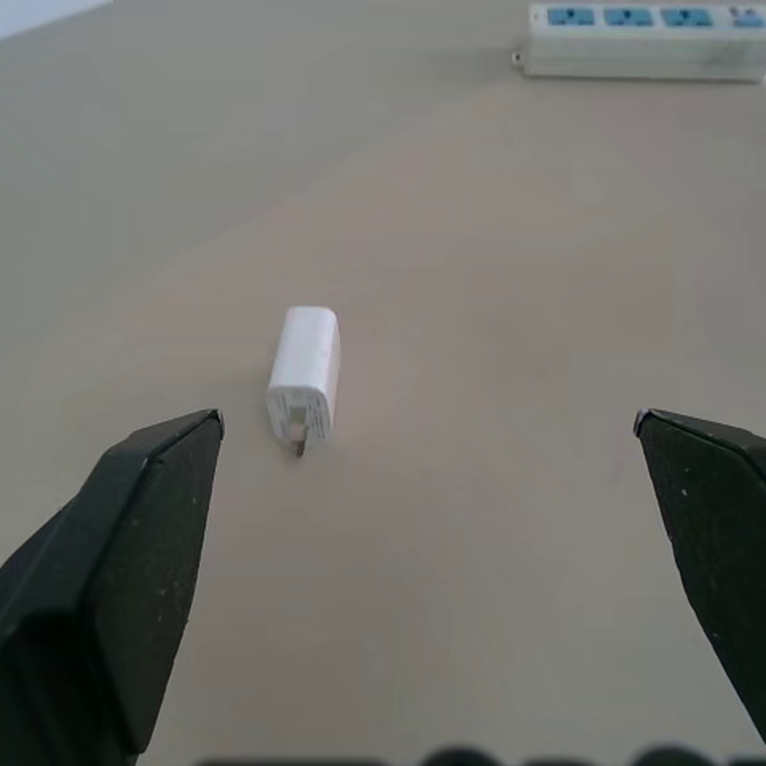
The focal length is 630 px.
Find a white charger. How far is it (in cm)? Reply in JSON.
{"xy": [307, 367], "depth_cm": 22.3}
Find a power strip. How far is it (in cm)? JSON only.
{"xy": [576, 40], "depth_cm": 42.4}
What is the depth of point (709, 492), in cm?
8.1
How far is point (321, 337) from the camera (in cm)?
23.7
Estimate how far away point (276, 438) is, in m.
0.242
